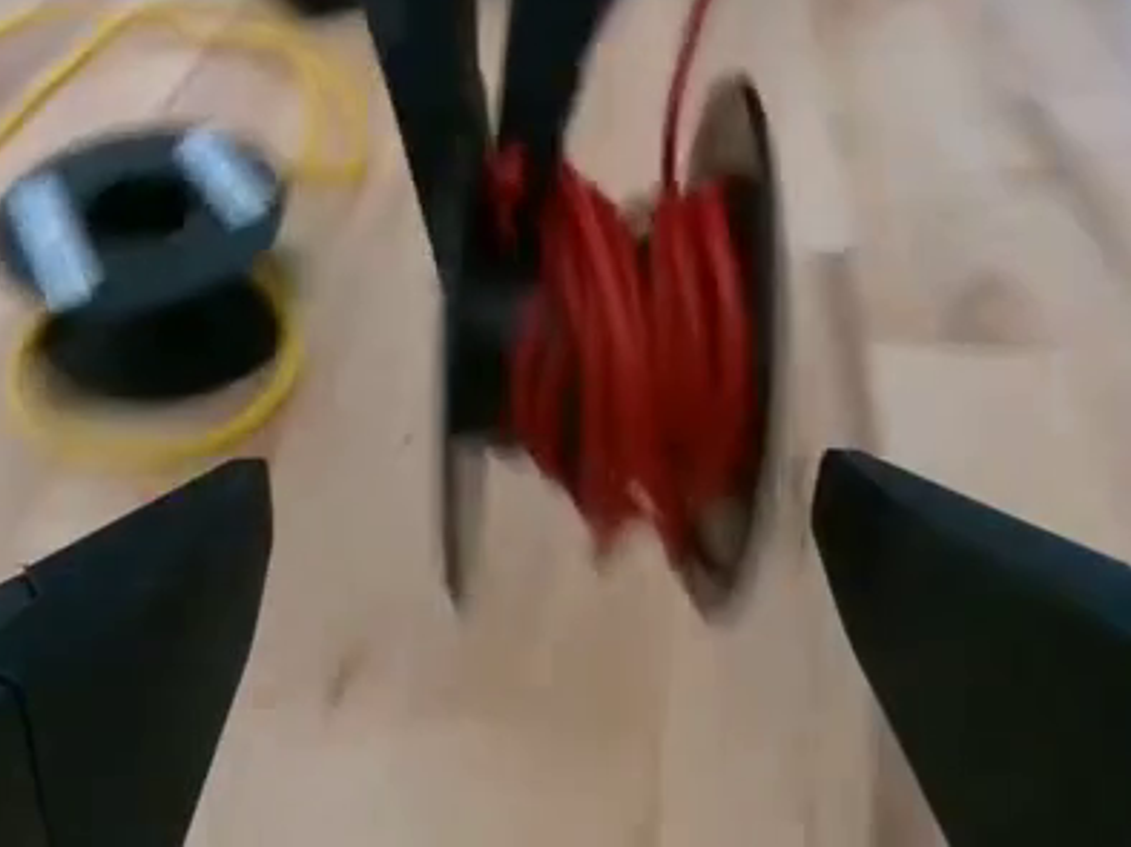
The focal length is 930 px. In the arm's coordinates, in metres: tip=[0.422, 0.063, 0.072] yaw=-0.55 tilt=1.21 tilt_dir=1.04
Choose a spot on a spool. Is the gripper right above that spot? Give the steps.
Spool: pixel (647, 360)
Spot straight below the gripper: (552, 501)
Offset right in the picture ≈ 0.011 m
Offset up in the picture ≈ 0.007 m
Picture right, in the arm's axes = (cos(yaw), sin(yaw)) = (cos(-0.55), sin(-0.55)) = (0.853, -0.523)
Picture up, in the arm's axes = (-sin(yaw), cos(yaw)) = (0.523, 0.853)
Move = offset right · picture right + offset up · picture up = 0.011 · (0.853, -0.523) + 0.007 · (0.523, 0.853) = (0.013, 0.000) m
Goal = tip + move = (0.422, 0.063) + (0.013, 0.000) = (0.435, 0.063) m
Distance to move = √(0.013² + 0.000²) = 0.013 m
Lined up (within 0.02 m)? 0.013 < 0.02, so yes
